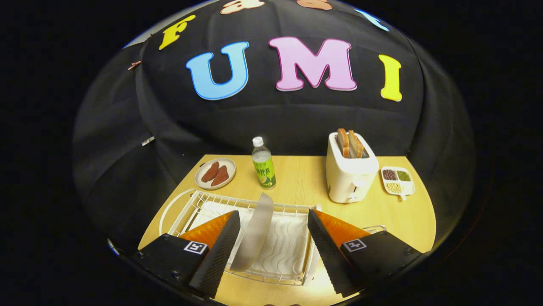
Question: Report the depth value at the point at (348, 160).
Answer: 12.6 inches

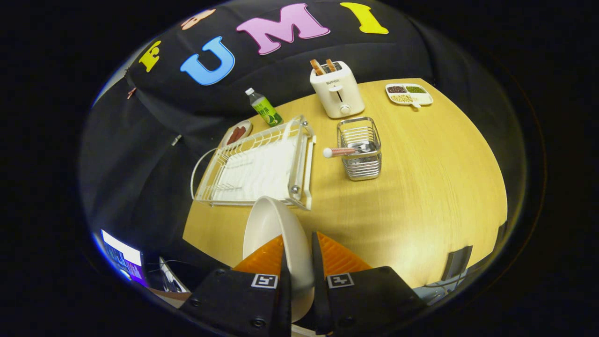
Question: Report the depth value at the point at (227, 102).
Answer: 27.0 inches

